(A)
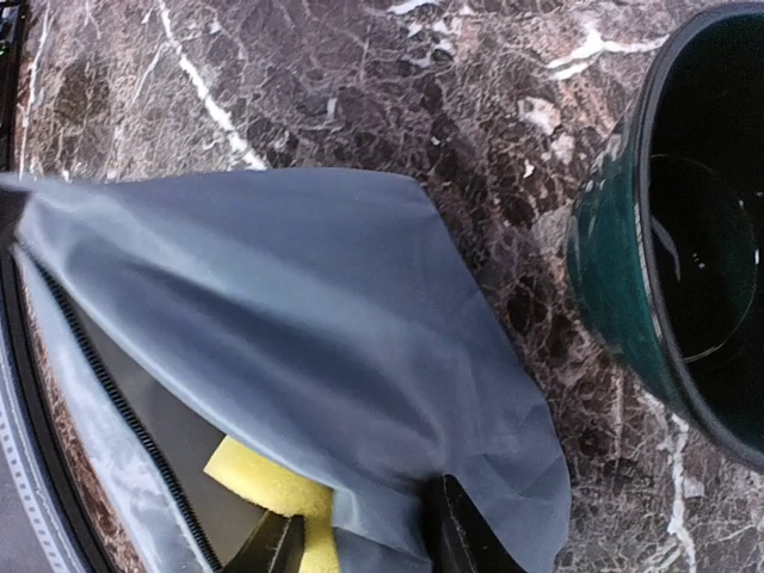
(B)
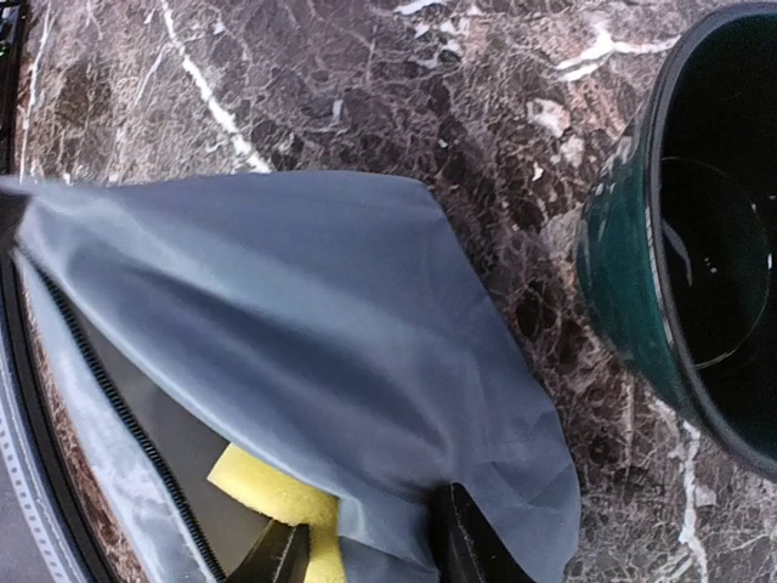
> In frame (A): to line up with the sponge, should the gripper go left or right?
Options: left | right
left
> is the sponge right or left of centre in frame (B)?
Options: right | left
left
